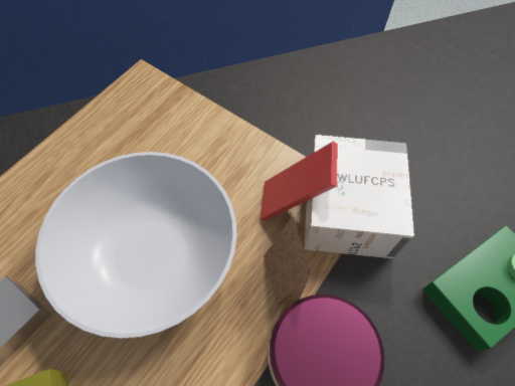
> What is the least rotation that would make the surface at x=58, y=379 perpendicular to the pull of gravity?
90 degrees
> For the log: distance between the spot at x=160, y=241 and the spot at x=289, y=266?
125 millimetres
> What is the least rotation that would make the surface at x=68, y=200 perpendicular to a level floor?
20 degrees
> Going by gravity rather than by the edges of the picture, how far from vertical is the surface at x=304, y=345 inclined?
90 degrees
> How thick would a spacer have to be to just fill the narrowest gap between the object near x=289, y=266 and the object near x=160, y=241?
34 millimetres
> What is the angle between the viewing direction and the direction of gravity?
28 degrees
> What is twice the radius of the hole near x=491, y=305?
30 millimetres
